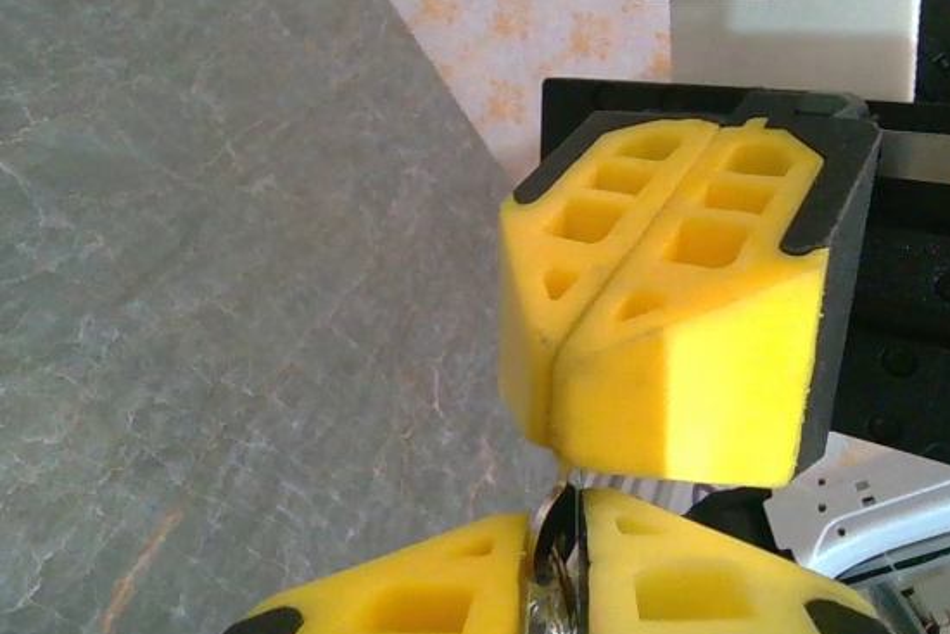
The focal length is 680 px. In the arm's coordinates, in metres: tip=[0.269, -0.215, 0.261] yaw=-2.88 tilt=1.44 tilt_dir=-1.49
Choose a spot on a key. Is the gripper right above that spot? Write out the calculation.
Key: pixel (553, 574)
Where the gripper would land: (553, 526)
Error right in the picture ≈ -0.003 m
Error up in the picture ≈ -0.008 m
Picture right, in the arm's axes = (cos(yaw), sin(yaw)) = (cos(-2.88), sin(-2.88)) = (-0.966, -0.259)
Picture up, in the arm's axes = (-sin(yaw), cos(yaw)) = (0.259, -0.966)
Move = error right × picture right + error up × picture up = -0.003 × (-0.966, -0.259) + (-0.008) × (0.259, -0.966) = (0.001, 0.009) m
Goal = tip + move = (0.269, -0.215) + (0.001, 0.009) = (0.270, -0.206) m
Distance to move = √(0.001² + 0.009²) = 0.009 m
Lined up (within 0.02 m)? 0.009 < 0.02, so yes
